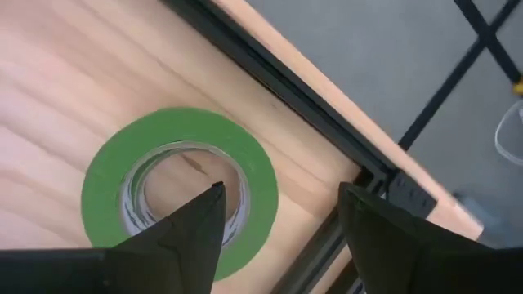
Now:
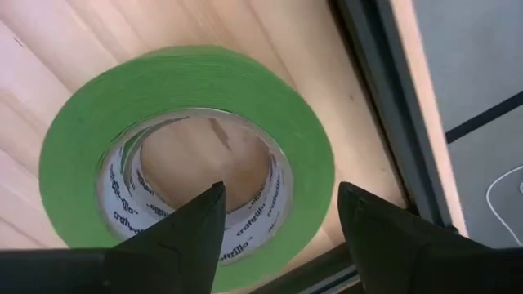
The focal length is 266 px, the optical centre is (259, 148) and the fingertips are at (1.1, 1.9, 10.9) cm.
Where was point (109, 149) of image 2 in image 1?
[120, 189]
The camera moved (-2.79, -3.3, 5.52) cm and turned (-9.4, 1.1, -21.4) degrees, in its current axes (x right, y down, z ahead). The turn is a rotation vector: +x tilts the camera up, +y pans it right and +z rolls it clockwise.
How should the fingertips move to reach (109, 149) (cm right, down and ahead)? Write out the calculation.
Same point in image 1: (120, 189)
Lens distortion: small
Without the rotation = (120, 189) rotated by (9.4, -1.1, 21.4) degrees = (116, 91)
Disparity in y = 91 - 149 = -58 px
Pixels from centre = 91 - 148 = -57 px
Depth = (focal length * move down - pixels from centre * move ahead) / disparity = (266 * (-3.3) - (-57) * 5.52) / (-58) = (-877.8 - (-314.64)) / (-58) = -563.16 / (-58) = 9.7 cm
Right of the camera = (x - centre x) * depth / focal length = (109 - 259) * 9.7 / 266 = -5.5 cm
Down from the camera = (y - centre y) * depth / focal length = (149 - 148) * 9.7 / 266 = 0.0 cm
Offset = (right, down, depth) - fingertips = (-5.5, 0.0, 9.7) - (1.1, 1.9, 10.9) = (-6.6, -1.9, -1.2) cm
Would the fingertips close on that exact spot? no
